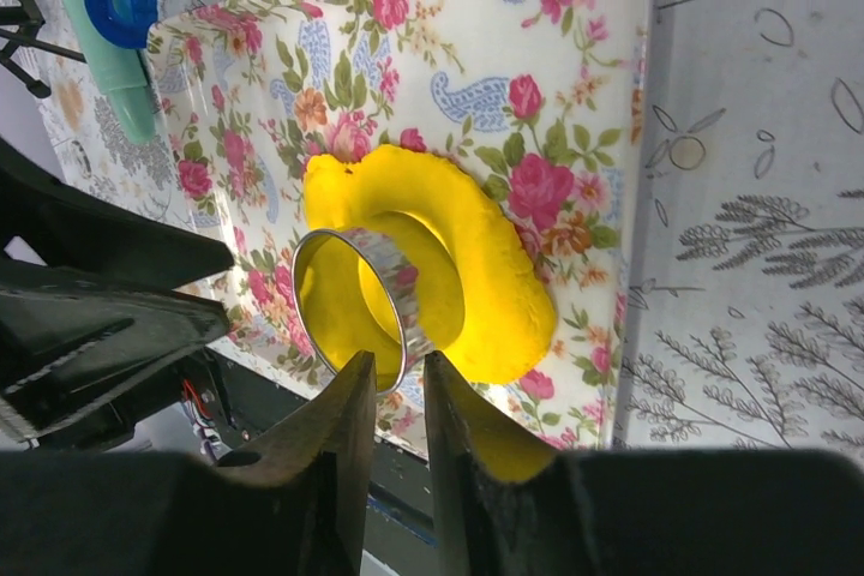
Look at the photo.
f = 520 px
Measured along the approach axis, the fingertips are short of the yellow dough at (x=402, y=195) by 0.085 meters.
